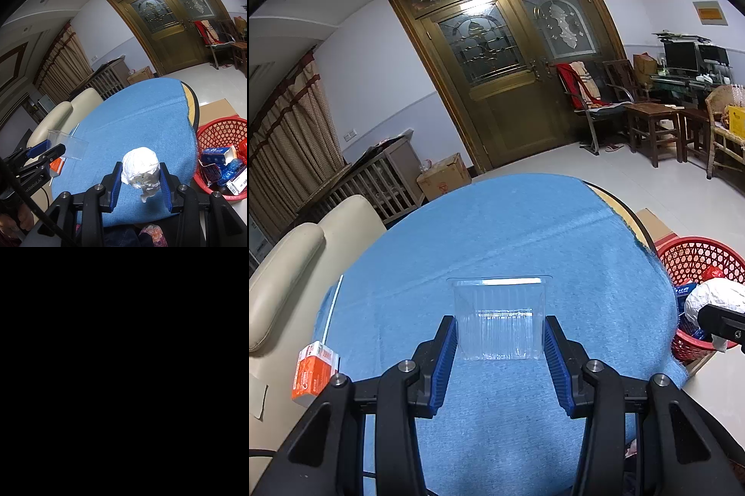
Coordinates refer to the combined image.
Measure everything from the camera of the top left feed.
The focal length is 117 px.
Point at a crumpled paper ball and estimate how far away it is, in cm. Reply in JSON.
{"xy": [140, 168], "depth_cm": 9.3}
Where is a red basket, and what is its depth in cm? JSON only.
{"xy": [232, 123], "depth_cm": 27.1}
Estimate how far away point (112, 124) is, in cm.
51.7
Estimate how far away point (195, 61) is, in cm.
197.9
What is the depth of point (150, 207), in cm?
20.0
